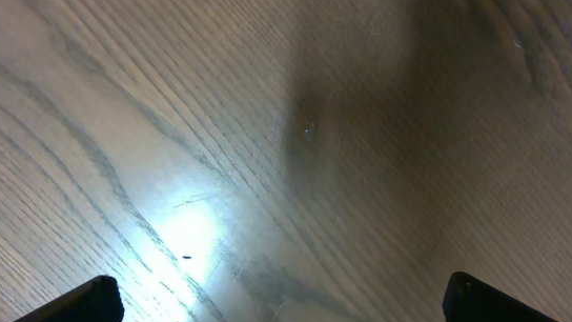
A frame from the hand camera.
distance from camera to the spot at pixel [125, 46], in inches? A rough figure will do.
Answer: In camera coordinates, the spot at pixel [125, 46] has a depth of 9 inches.
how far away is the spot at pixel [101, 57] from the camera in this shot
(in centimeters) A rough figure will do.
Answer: The z-distance from the camera to the spot at pixel [101, 57] is 22 centimeters.
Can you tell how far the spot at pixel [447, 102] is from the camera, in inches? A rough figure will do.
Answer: The camera sees the spot at pixel [447, 102] at a depth of 9 inches.
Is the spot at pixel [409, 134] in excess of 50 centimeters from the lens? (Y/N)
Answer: N
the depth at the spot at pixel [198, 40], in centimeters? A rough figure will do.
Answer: Looking through the camera, the spot at pixel [198, 40] is about 22 centimeters away.
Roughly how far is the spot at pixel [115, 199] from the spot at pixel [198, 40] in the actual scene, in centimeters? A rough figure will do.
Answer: The straight-line distance between the spot at pixel [115, 199] and the spot at pixel [198, 40] is 12 centimeters.
